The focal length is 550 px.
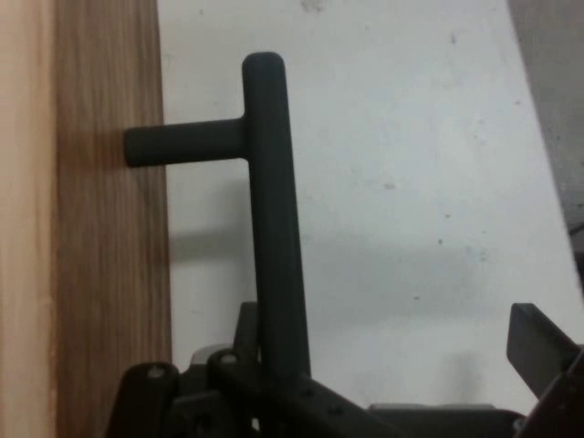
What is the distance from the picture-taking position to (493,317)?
0.240 m

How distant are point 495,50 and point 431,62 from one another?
0.030m

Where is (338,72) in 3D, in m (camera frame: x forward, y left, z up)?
(0.269, -0.023, 0.071)

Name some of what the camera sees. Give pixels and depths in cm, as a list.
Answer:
- handle (275, 228): 15.3 cm

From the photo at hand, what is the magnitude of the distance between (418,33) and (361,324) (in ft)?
0.468

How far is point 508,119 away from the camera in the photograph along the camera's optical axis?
257 millimetres

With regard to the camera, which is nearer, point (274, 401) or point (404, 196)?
point (274, 401)

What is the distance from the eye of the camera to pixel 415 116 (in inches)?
10.28

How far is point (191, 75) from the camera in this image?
0.276 m

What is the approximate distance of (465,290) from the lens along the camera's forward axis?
243 mm

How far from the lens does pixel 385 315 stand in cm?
24.3

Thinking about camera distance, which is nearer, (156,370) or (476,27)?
(156,370)

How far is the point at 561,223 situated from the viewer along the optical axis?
9.68 inches

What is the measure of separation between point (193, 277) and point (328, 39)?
133 millimetres

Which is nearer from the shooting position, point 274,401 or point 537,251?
point 274,401

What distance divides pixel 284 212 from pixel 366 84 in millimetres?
134

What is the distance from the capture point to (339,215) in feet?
0.834

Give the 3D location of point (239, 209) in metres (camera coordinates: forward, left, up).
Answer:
(0.259, 0.025, 0.004)
